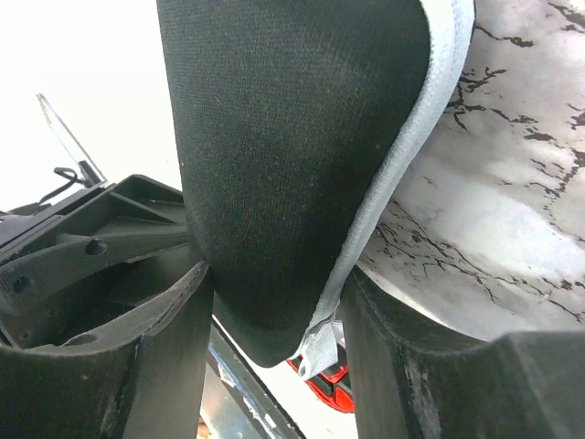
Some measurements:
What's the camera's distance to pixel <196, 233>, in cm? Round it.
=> 14 centimetres.
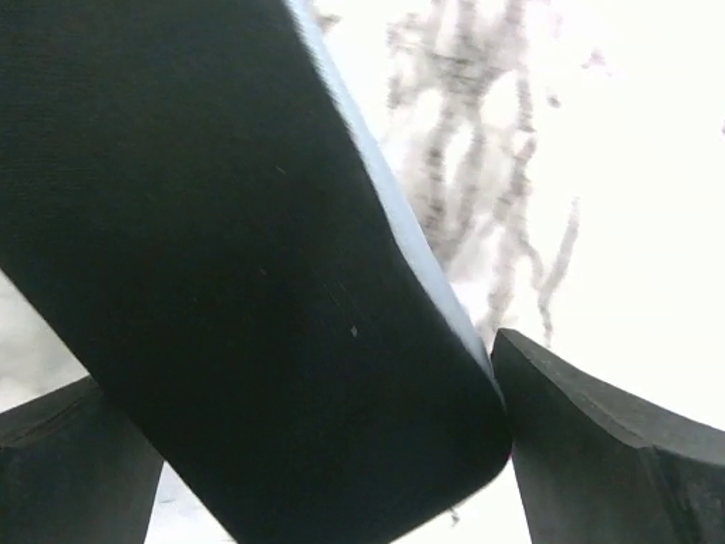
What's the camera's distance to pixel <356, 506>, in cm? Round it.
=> 12 centimetres.
